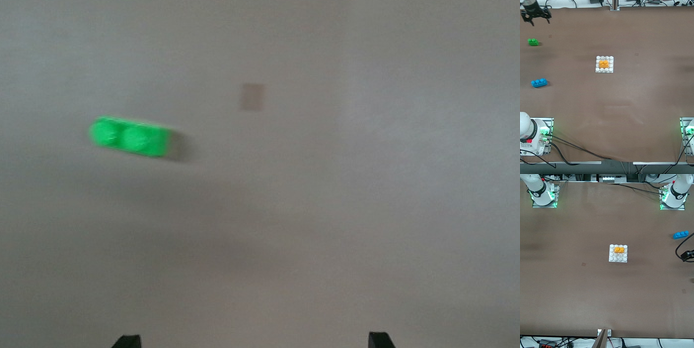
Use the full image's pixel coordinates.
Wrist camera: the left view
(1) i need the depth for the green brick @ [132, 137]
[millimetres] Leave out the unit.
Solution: 379
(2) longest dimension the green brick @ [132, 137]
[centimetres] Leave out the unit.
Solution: 7.9
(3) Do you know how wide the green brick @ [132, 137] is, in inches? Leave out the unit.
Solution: 1.2
